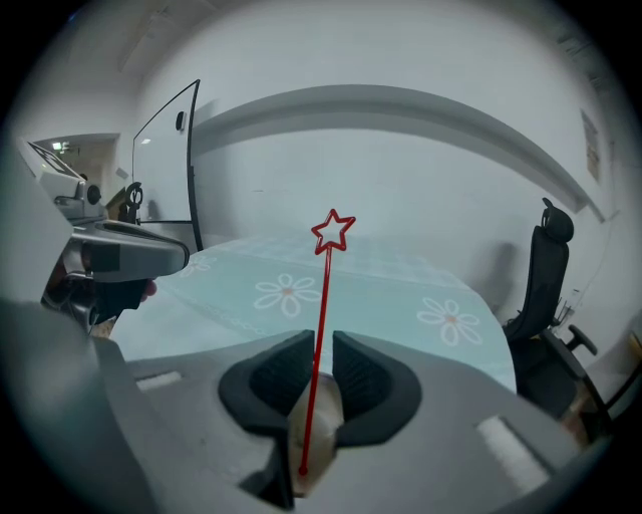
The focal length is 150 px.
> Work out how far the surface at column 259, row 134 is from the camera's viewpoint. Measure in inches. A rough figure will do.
about 29in
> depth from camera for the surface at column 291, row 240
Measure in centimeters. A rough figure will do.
about 70cm
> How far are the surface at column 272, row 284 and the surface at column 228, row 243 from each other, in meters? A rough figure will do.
about 0.43m
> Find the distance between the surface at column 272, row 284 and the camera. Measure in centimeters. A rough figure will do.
about 37cm
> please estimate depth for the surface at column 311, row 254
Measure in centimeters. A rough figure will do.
about 55cm
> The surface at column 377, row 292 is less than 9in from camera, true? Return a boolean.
false
